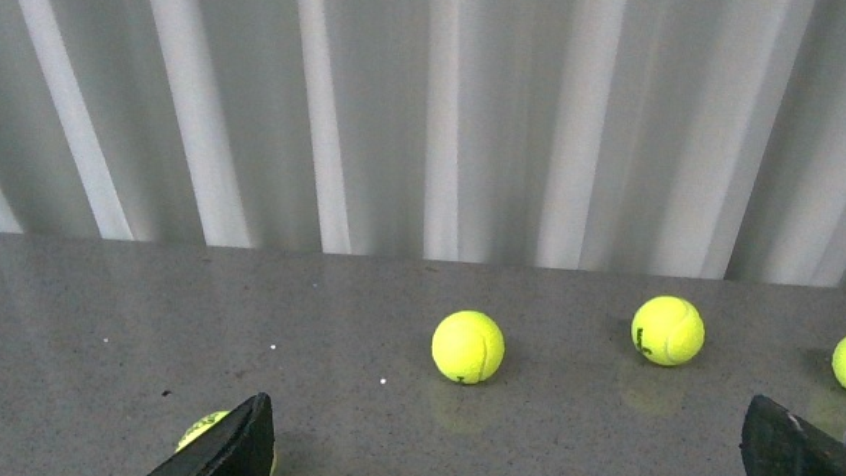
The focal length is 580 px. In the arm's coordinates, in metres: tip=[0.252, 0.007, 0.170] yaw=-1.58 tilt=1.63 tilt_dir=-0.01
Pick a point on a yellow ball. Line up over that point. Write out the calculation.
Yellow ball: pixel (469, 346)
Spot straight below the gripper: below the picture
Error right in the picture ~ 0.014 m
Error up in the picture ~ 0.361 m
Picture right, in the arm's axes = (cos(yaw), sin(yaw)) = (cos(-1.58), sin(-1.58)) = (-0.009, -1.000)
Picture up, in the arm's axes = (-sin(yaw), cos(yaw)) = (1.000, -0.009)
Move = error right * picture right + error up * picture up = 0.014 * (-0.009, -1.000) + 0.361 * (1.000, -0.009) = (0.361, -0.017) m
Goal = tip + move = (0.252, 0.007) + (0.361, -0.017) = (0.613, -0.010) m
Length of the move = sqrt(0.361**2 + (-0.017)**2) = 0.361 m
Lined up before moving (within 0.02 m)? 0.361 >= 0.02, so no
